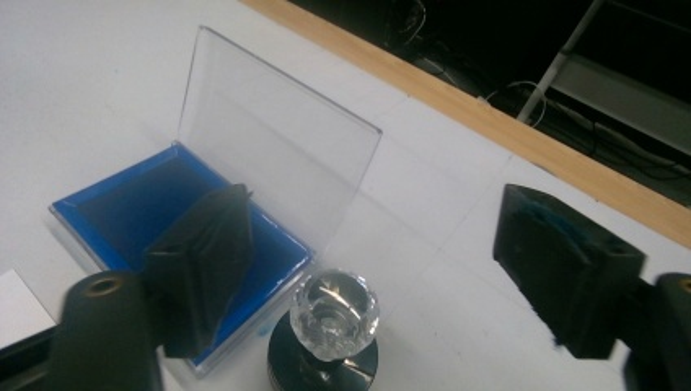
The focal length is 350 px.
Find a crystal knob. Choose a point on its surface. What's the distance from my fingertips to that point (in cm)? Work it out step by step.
Where the fingertips would meet: at (372, 222), depth ≈ 11.2 cm
Crystal knob: at (334, 310), depth ≈ 12.9 cm
Ahead = object depth - fingertip depth = 12.9 - 11.2 = 1.7 cm
Right of the fingertips ≈ -1.2 cm
Down from the fingertips ≈ 3.3 cm
Distance = √(ahead² + right² + down²) = √(1.7² + (-1.2)² + 3.3²) = 3.9 cm
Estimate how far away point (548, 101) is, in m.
1.48
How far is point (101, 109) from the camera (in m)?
0.29
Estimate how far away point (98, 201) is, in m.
0.21
